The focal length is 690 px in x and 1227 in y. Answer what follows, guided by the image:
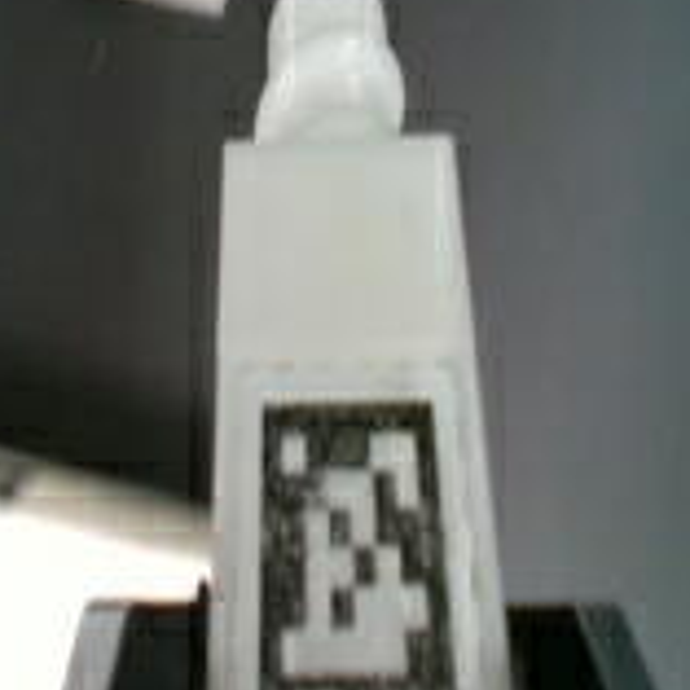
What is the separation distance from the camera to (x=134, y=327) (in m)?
0.202

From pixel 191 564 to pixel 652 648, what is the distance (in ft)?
0.473

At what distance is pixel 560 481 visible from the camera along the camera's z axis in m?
0.221

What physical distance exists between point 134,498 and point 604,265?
14.8cm

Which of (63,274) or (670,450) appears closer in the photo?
(63,274)

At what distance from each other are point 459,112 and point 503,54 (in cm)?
1.7

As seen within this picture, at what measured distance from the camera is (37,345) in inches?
7.84

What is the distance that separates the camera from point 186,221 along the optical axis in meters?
0.203

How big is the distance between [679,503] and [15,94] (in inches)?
8.39

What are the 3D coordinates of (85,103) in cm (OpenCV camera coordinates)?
(-7.6, -4.0, 19.7)

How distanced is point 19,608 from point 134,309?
58 mm

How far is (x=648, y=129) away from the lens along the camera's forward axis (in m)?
0.219

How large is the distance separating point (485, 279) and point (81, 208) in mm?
122

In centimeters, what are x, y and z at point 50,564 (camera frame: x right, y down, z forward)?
(-8.4, 3.5, 19.6)

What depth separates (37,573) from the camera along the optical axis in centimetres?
19.6

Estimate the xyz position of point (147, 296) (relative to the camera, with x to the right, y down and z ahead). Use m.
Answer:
(-0.058, -0.008, 0.202)

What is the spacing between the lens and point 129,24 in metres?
0.198

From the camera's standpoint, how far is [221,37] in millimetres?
201

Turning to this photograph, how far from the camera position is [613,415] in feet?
0.730
